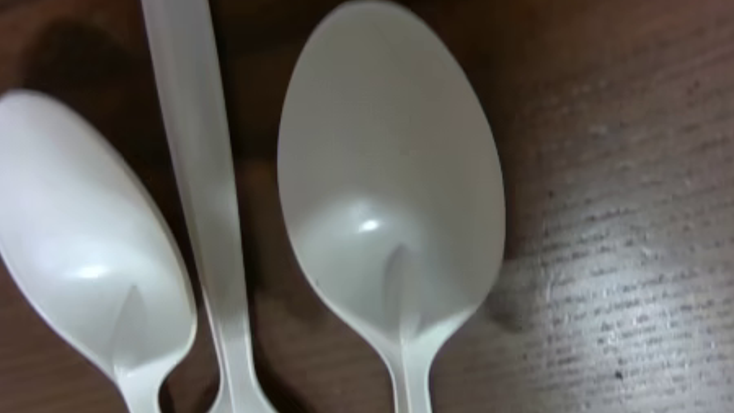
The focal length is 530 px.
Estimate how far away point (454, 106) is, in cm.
8.5
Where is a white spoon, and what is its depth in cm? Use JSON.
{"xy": [387, 154], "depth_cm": 8.7}
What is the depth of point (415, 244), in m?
0.09
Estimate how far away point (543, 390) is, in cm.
11.7
